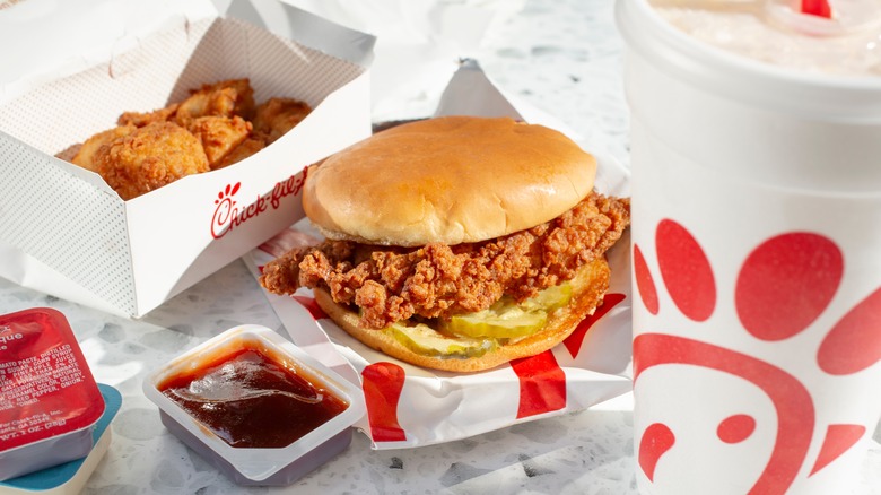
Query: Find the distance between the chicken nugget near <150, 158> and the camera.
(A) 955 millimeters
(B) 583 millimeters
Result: B
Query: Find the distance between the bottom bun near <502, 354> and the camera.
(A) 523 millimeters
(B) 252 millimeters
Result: A
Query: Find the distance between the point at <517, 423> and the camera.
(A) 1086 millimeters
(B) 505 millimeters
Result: B
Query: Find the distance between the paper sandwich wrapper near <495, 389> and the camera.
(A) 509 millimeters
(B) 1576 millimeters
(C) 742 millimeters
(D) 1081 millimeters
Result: A
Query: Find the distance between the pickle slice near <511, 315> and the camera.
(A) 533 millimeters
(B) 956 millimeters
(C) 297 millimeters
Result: A
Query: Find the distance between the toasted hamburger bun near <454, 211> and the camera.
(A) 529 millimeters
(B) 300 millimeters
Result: A
